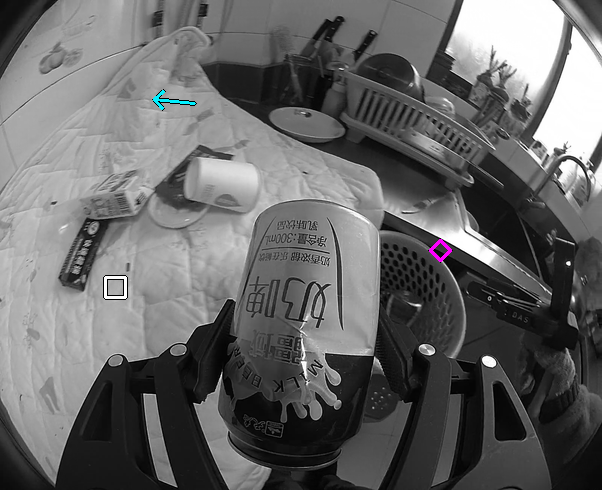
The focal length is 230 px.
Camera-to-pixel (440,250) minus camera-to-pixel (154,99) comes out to 12 cm.
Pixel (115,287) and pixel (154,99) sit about 33 cm from each other.
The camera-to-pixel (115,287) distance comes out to 21 cm.
